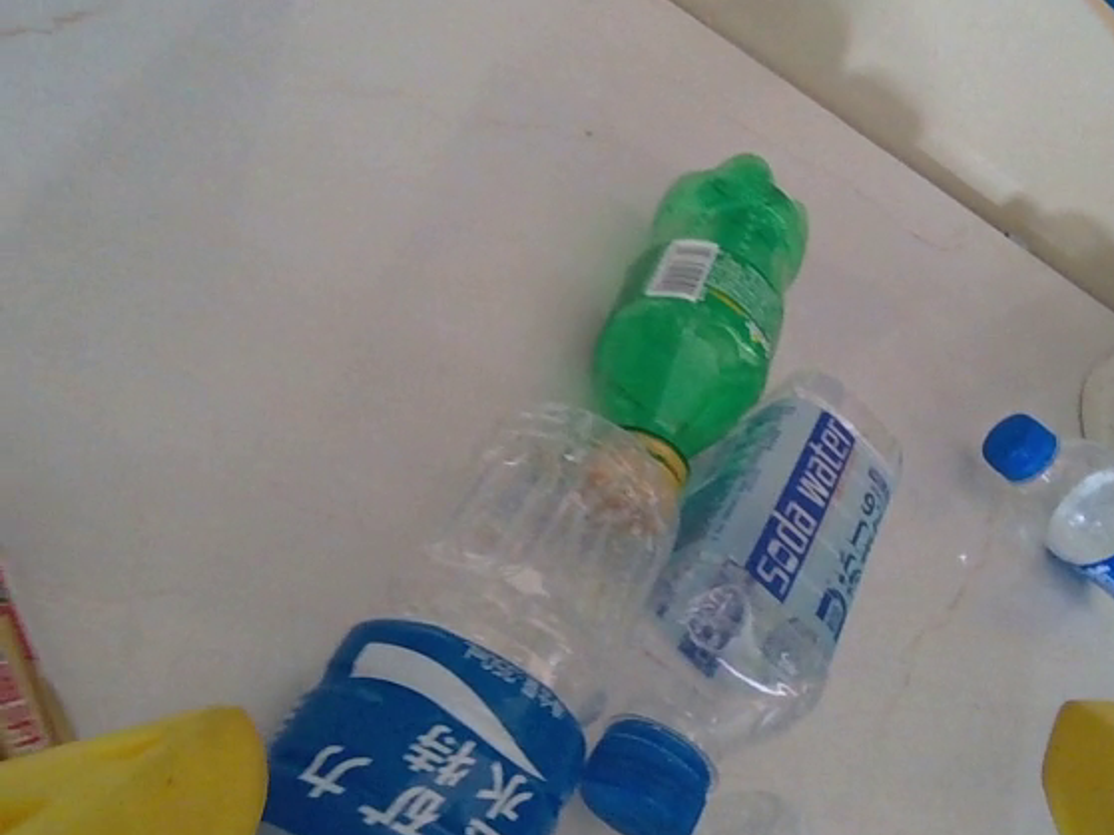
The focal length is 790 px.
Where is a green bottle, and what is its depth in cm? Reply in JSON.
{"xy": [688, 335], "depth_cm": 24.8}
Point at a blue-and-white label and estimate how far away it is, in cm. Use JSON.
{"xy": [427, 764], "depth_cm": 14.4}
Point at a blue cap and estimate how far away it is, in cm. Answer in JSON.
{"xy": [648, 778], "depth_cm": 19.2}
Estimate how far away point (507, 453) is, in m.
0.197
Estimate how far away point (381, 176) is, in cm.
27.5
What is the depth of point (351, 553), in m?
0.215
